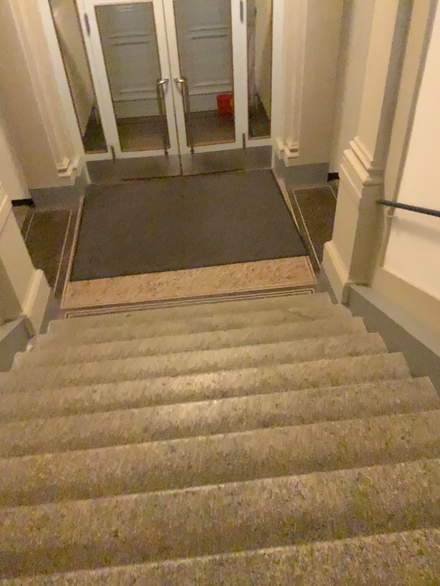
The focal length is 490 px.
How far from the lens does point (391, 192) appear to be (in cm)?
326

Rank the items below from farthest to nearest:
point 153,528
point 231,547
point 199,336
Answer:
point 199,336
point 153,528
point 231,547

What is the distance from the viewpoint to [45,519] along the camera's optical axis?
1.95 meters

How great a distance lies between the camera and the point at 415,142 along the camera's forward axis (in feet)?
9.74

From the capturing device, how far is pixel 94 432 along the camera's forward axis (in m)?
2.56

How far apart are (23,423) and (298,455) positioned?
151cm

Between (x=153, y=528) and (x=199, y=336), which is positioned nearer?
(x=153, y=528)

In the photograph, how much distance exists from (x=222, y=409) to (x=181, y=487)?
63cm

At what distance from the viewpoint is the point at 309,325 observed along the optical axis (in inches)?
148

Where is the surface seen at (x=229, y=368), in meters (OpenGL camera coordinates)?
(0.07, -0.53, -3.18)

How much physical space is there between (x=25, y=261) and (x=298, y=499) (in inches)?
115

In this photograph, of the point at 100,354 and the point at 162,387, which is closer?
the point at 162,387

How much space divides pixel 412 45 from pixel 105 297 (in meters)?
3.28

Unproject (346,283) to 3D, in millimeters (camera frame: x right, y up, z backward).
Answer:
(1070, 24, -4137)

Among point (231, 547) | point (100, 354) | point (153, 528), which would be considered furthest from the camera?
point (100, 354)

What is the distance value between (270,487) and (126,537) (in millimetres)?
587

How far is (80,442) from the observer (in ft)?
8.16

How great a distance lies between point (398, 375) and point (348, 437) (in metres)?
0.70

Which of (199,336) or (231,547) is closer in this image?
(231,547)

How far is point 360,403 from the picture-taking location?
2588mm

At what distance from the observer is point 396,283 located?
3355mm

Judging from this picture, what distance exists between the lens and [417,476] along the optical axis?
6.57 feet

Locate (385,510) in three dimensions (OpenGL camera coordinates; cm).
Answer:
(63, -85, -187)
